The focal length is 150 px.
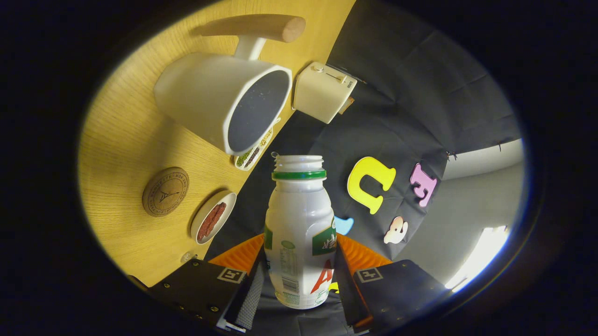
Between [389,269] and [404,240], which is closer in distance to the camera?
[389,269]

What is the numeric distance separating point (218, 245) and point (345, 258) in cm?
83.6

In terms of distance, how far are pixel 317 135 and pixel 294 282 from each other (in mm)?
665

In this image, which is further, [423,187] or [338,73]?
[423,187]

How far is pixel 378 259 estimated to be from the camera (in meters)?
0.09

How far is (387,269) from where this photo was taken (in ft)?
0.21

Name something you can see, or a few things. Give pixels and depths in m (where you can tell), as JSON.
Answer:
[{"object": "cream toaster", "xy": [324, 91], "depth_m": 0.333}, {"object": "small white dish", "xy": [212, 217], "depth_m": 0.284}, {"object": "narrow tray", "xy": [254, 154]}, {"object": "cup", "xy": [224, 102]}, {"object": "round cork coaster", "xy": [166, 191]}, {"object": "wooden table", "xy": [125, 140]}]

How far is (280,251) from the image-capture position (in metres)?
0.10

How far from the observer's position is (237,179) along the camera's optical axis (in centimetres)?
44.5

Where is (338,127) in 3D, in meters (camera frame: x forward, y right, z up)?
(0.686, 0.177, 0.257)

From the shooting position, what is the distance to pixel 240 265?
84mm

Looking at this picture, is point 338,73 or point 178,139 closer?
point 178,139

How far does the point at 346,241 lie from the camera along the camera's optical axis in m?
0.12

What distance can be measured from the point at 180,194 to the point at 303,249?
20.7cm

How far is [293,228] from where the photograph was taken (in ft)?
0.32

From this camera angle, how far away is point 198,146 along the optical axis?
7.51 inches

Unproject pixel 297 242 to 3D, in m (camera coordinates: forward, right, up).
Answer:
(0.096, -0.003, -0.054)

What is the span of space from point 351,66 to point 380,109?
0.32 meters
